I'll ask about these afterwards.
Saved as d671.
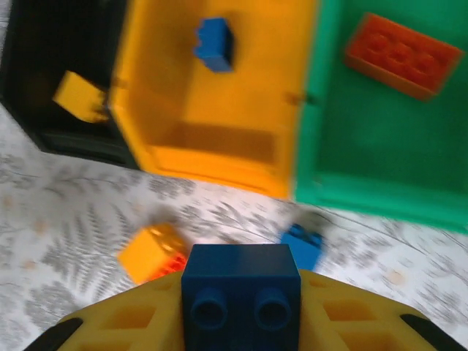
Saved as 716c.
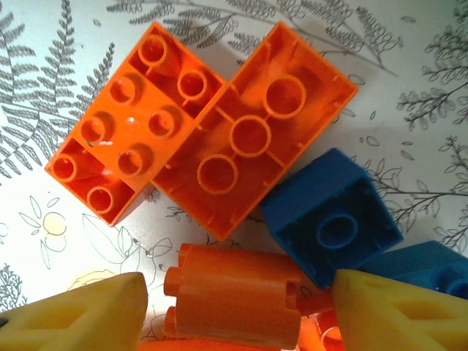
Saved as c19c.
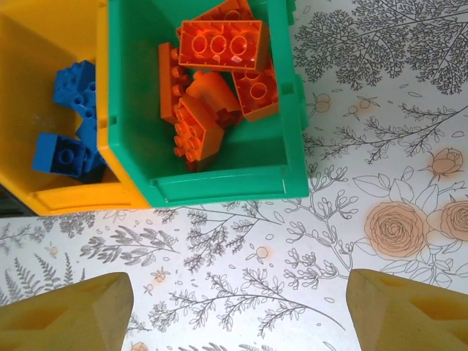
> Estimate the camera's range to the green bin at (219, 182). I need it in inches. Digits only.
7.7
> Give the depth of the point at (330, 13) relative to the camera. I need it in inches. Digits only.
8.9
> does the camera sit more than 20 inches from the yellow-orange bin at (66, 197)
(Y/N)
N.
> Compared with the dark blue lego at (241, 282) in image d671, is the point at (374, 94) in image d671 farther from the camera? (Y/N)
Y.
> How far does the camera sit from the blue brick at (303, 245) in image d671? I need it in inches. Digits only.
7.6
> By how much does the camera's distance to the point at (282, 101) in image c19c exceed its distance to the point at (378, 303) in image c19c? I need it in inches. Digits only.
3.0
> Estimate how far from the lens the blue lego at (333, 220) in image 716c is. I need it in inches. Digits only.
3.7
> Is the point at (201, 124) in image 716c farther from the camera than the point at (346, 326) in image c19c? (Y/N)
N.
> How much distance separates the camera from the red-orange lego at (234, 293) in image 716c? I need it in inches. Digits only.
3.4
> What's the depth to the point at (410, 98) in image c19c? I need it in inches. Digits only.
8.0
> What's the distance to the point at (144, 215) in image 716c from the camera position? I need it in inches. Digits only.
4.6
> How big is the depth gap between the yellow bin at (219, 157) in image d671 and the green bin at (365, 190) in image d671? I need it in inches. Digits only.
1.2
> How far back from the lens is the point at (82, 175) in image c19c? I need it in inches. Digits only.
10.2
